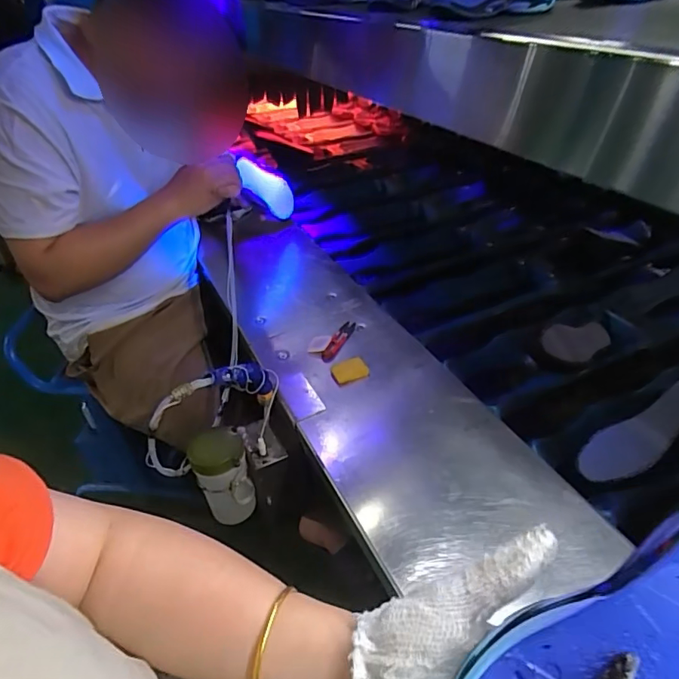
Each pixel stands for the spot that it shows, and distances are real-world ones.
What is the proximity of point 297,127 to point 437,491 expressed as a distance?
1788 mm

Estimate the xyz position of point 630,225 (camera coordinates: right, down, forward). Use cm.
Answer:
(71.0, -27.7, 118.0)

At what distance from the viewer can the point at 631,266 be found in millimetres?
1040

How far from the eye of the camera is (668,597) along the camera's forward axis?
21.5 centimetres

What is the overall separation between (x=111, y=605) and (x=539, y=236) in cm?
120.4

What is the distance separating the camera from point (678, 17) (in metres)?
0.78

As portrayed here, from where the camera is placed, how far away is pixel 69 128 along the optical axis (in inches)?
30.77

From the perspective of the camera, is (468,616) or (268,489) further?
(268,489)

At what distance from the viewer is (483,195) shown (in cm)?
138.5

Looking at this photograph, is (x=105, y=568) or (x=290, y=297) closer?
(x=105, y=568)

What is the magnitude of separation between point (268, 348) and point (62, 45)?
58.2cm

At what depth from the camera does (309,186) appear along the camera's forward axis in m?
1.49

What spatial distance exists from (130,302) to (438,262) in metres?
0.67

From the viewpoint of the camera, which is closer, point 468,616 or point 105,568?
point 468,616

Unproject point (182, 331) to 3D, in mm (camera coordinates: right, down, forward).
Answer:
(-319, -16, 983)

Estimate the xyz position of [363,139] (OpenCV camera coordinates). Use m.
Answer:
(0.091, -0.763, 1.847)

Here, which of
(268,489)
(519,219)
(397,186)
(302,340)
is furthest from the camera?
(397,186)

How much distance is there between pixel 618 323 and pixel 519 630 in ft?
2.59

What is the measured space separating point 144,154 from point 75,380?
0.50m

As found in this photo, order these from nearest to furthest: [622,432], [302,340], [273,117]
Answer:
[622,432]
[302,340]
[273,117]

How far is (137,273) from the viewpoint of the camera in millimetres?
962

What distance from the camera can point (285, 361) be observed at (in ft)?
2.52

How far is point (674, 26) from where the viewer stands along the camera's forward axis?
78.6cm
